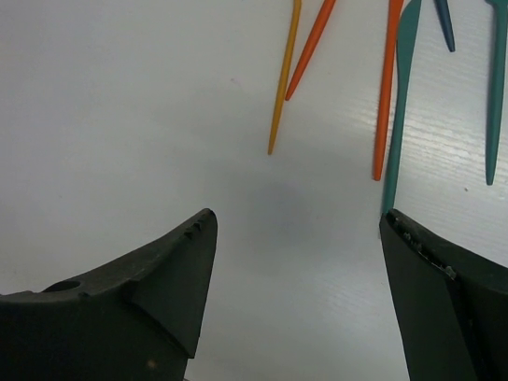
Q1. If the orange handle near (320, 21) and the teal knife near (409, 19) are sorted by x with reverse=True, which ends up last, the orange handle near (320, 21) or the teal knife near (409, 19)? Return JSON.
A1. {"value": "the orange handle"}

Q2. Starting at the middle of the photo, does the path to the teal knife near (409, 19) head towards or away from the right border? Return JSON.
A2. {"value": "towards"}

